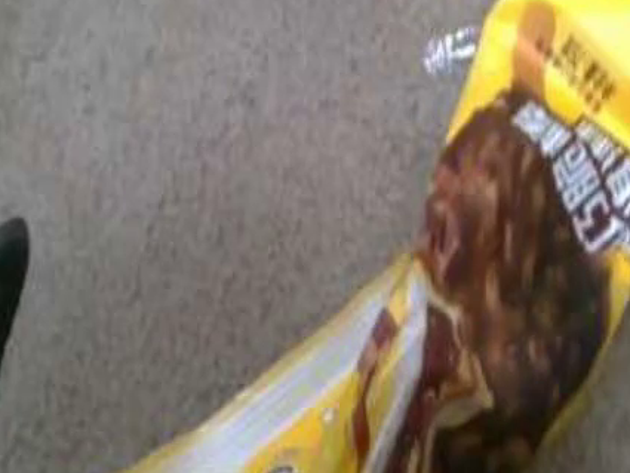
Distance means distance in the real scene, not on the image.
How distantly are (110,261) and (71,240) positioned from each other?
0.014 m

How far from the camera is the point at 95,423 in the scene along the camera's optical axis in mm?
192

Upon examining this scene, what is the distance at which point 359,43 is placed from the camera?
0.229m

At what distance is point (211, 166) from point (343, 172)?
0.040 metres

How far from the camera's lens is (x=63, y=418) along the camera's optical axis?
19.3 cm

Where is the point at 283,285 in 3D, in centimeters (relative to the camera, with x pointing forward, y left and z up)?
(20.2, 0.9, -1.0)

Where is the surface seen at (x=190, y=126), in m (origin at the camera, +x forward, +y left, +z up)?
(0.224, 0.039, 0.025)

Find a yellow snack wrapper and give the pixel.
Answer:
(432, 335)

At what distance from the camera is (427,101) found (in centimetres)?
21.9

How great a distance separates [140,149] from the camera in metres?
0.222

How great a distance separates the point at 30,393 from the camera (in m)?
0.196

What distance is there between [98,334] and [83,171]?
43 millimetres

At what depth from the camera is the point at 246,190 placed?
0.701ft

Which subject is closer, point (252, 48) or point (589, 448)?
point (589, 448)

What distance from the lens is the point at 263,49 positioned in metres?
0.232

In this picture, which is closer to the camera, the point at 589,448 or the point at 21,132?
the point at 589,448

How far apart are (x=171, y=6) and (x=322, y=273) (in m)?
0.093
